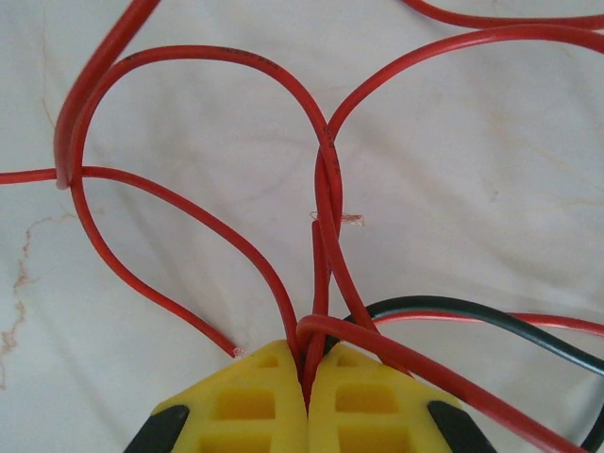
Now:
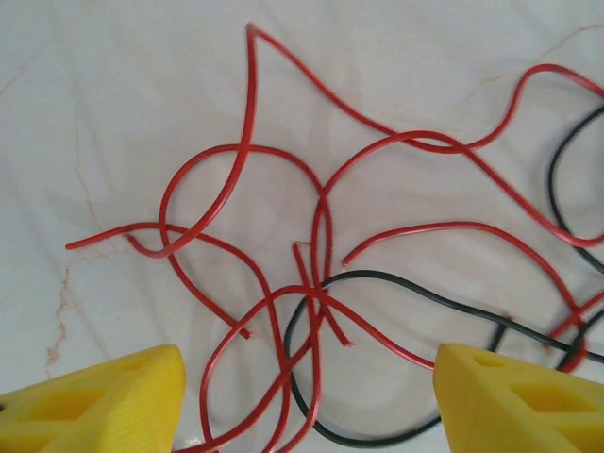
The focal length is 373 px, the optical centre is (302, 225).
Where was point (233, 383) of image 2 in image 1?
hidden
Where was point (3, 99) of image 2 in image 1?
out of view
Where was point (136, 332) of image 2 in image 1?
[111, 319]
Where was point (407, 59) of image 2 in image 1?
out of view
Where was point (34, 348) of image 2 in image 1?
out of view
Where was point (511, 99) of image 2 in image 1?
out of view
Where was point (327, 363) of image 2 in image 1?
hidden
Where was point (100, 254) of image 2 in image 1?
[69, 213]
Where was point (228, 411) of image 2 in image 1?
hidden
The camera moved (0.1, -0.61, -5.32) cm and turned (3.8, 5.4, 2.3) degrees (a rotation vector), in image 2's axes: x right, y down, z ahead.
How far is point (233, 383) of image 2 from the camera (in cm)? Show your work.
Match in image 1: hidden, so can't triangulate
Depth by eye: about 16.5 cm
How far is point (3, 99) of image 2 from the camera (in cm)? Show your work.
Match in image 1: out of view, so can't triangulate
Depth by eye: about 19.2 cm
